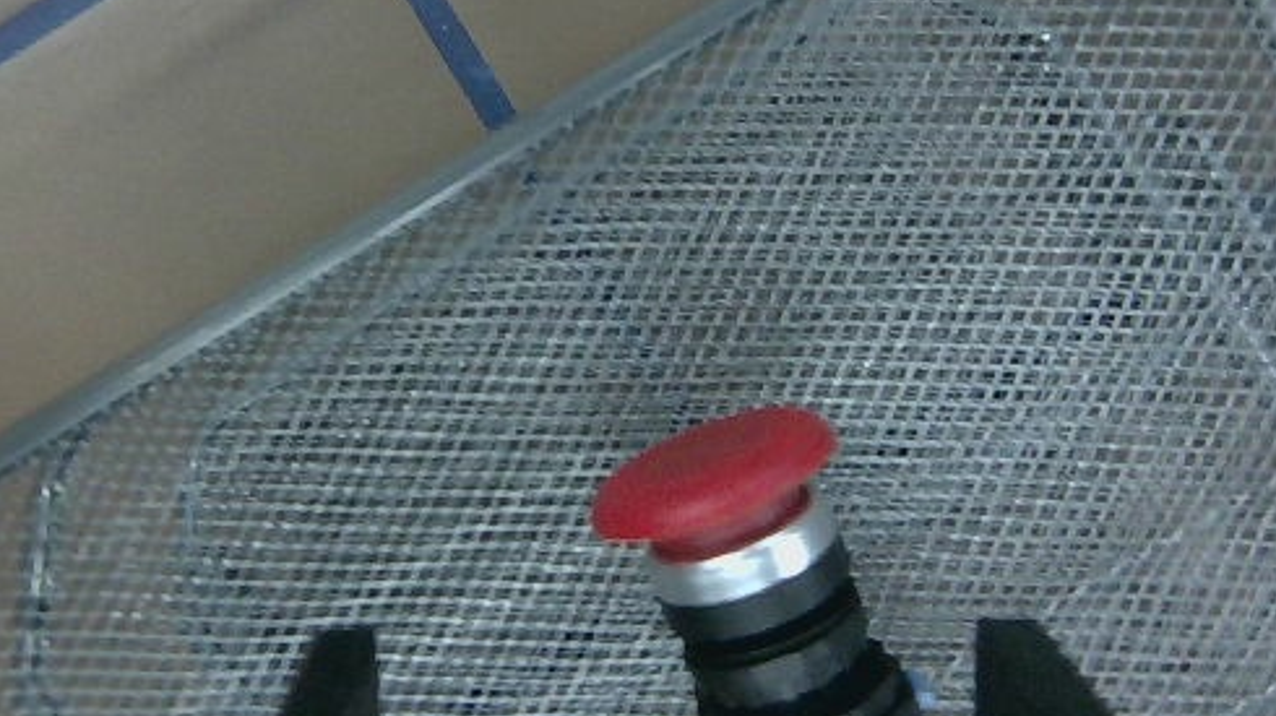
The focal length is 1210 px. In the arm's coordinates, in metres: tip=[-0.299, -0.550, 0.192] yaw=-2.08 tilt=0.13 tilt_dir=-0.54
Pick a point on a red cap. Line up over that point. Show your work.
Red cap: at (714, 488)
Where the gripper would land: (642, 525)
Offset right in the image ≈ 0.014 m
Offset up in the image ≈ 0.008 m
Image right, in the arm's axes = (cos(yaw), sin(yaw)) = (cos(-2.08), sin(-2.08)) = (-0.487, -0.873)
Image up, in the arm's axes = (-sin(yaw), cos(yaw)) = (0.873, -0.487)
Move = offset right × image right + offset up × image up = 0.014 × (-0.487, -0.873) + 0.008 × (0.873, -0.487) = (0.000, -0.016) m
Goal = tip + move = (-0.299, -0.550) + (0.000, -0.016) = (-0.299, -0.566) m
Distance to move = √(0.000² + (-0.016)²) = 0.016 m
Lined up before moving (within 0.02 m)? 0.016 < 0.02, so yes
